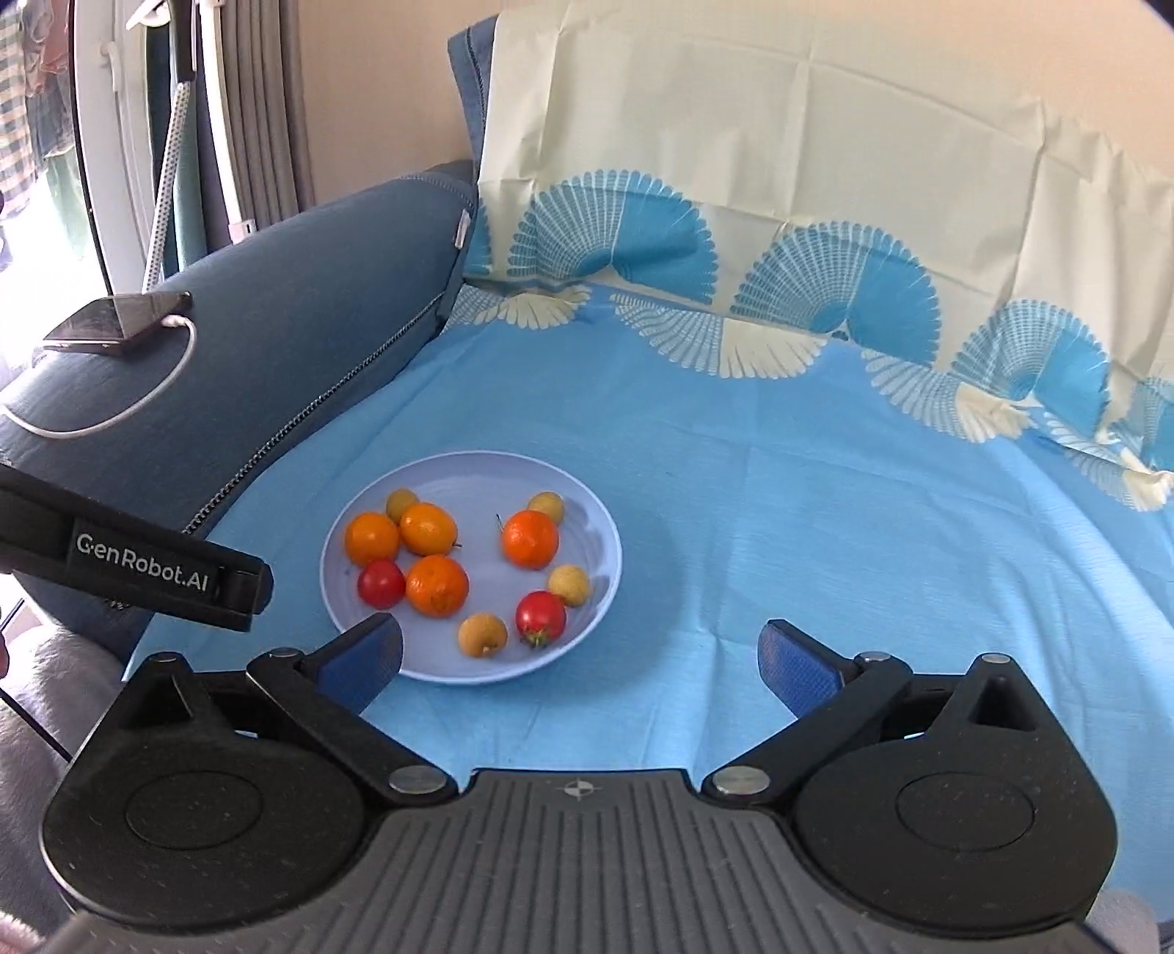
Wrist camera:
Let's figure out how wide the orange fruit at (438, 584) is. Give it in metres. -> It measures about 0.038 m.
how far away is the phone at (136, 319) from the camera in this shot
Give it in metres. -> Maybe 0.288 m.
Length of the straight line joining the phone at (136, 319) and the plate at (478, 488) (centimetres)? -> Around 30.1 cm, point to point.
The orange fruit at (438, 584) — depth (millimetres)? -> 316 mm.
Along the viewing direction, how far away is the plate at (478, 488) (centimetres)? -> Close to 40.8 cm.
